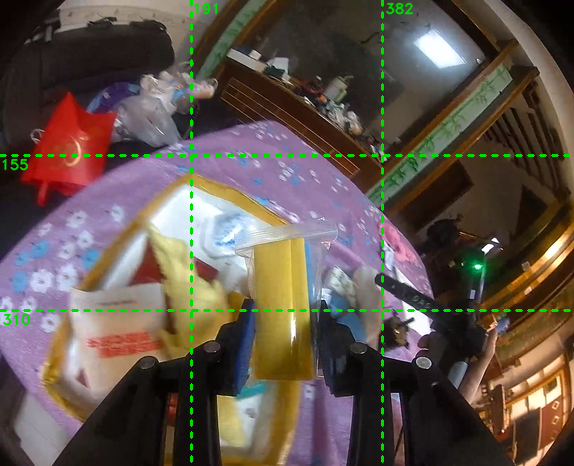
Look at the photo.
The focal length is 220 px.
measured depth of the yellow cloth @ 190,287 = 6.1 in.
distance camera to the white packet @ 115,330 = 4.4 in.
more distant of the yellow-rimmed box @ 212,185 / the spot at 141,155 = The spot at 141,155.
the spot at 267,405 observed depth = 6.6 in.
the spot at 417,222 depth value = 162.7 in.
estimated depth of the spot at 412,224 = 163.8 in.
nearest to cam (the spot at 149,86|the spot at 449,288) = The spot at 149,86.
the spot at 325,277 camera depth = 14.3 in.
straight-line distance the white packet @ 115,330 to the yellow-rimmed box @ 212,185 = 8.7 in.
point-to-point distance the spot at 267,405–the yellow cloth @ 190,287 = 5.2 in.
